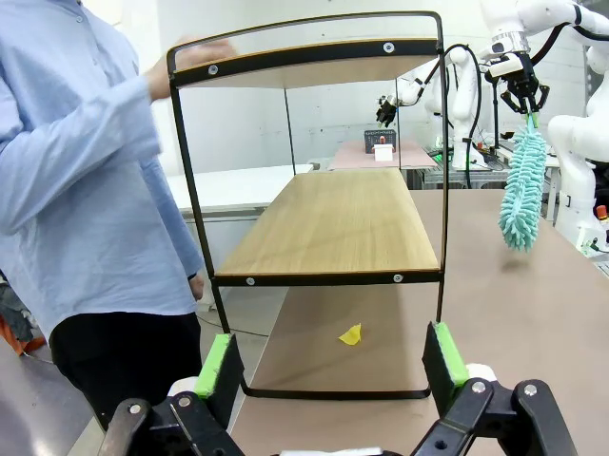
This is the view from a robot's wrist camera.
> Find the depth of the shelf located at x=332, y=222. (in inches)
15.5
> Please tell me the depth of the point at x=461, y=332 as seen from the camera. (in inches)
16.5
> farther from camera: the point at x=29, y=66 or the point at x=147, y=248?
point at x=147, y=248
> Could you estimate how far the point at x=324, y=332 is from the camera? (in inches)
18.2
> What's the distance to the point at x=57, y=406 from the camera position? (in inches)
46.6
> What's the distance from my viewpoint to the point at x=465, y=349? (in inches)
15.2
